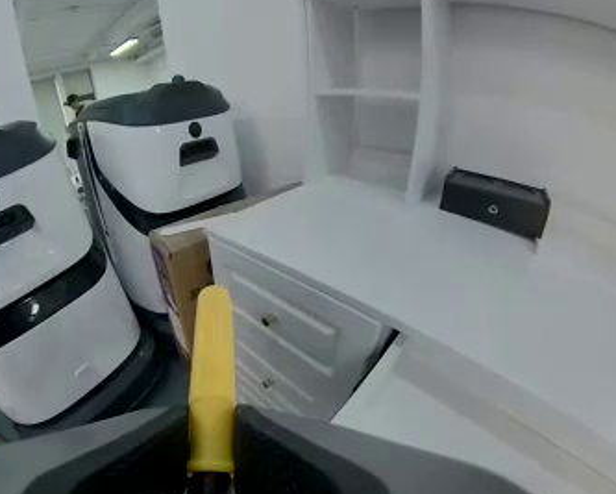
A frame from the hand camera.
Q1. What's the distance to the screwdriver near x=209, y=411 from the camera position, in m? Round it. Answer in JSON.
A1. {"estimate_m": 0.10}

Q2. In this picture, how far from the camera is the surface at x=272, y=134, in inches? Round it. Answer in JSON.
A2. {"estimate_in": 43}

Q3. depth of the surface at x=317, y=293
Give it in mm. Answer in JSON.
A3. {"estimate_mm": 415}

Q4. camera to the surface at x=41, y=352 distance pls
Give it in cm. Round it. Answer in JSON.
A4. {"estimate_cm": 46}

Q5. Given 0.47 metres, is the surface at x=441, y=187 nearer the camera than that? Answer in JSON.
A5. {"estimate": false}

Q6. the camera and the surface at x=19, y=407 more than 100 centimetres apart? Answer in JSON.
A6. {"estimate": false}

